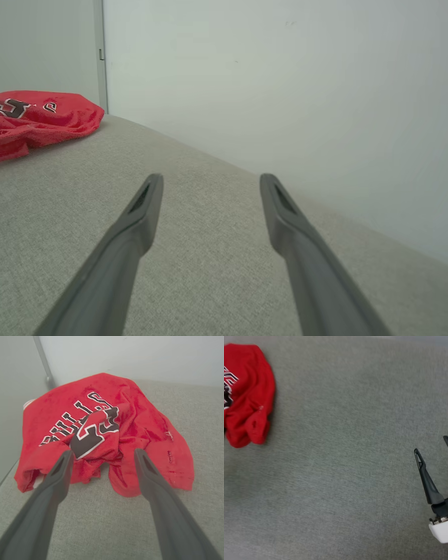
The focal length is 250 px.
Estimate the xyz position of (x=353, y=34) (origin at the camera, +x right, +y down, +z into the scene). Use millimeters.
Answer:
(223, -230, 427)

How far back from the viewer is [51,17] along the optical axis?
68.1 cm

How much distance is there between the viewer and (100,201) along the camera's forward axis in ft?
0.858

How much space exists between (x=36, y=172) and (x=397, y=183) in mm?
570

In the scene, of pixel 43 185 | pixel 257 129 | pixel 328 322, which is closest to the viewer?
pixel 328 322

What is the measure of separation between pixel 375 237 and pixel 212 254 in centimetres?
22.2

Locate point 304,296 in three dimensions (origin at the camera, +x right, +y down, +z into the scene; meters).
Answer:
(0.021, 0.034, 0.066)

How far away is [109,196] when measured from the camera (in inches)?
10.71

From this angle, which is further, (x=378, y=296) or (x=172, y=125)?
(x=172, y=125)

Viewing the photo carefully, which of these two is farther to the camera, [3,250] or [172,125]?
[172,125]

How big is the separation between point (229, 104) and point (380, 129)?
319mm

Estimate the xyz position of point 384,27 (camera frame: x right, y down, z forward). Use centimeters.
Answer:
(26.1, -22.8, 40.0)

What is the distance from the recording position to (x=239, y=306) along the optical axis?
0.187m

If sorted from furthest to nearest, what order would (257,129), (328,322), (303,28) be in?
(257,129) → (303,28) → (328,322)

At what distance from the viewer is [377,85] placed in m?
0.428

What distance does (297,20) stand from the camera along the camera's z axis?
0.468 meters

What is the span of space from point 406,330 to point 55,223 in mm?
319

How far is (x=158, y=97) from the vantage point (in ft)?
2.421

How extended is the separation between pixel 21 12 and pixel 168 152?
663mm

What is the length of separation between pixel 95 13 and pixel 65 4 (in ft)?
0.297

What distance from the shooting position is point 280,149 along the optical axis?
559 mm

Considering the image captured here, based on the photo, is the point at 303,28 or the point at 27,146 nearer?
the point at 27,146

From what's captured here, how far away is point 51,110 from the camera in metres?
0.433
